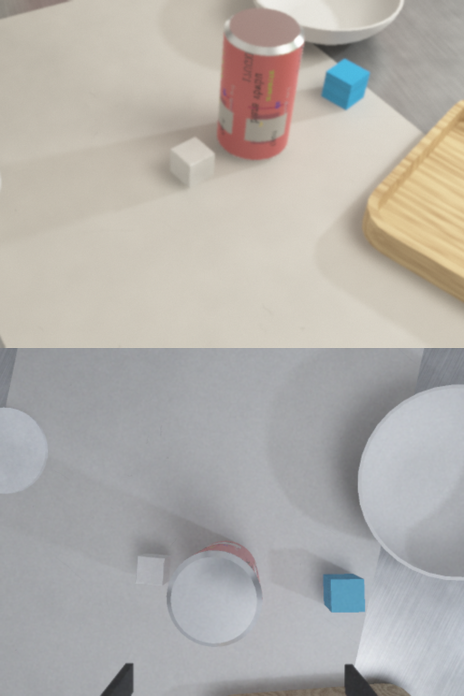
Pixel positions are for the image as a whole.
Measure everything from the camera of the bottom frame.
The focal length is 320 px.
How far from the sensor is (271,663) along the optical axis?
1.100 feet

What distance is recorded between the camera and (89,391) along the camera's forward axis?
34.5 cm

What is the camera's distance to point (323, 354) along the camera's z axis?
33.3 cm

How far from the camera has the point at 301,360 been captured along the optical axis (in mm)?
334

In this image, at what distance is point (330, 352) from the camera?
13.08 inches

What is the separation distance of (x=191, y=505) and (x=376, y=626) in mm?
230

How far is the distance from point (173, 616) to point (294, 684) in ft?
0.616

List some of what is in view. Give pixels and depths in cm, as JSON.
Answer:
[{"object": "cube", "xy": [343, 593], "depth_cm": 30.1}, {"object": "bowl", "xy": [419, 482], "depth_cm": 32.4}, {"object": "can", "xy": [216, 594], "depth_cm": 21.6}, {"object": "coaster", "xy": [20, 450], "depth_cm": 34.4}]

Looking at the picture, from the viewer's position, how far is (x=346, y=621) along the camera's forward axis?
1.088 feet

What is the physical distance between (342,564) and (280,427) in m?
0.157

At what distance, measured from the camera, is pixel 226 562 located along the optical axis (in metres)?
0.215

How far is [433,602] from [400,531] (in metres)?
0.083

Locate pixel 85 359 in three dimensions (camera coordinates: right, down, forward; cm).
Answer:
(-15.7, -17.4, 34.5)

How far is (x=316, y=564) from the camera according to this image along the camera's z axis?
13.11 inches

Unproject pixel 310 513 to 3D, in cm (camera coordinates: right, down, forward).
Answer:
(8.1, -0.9, 33.3)
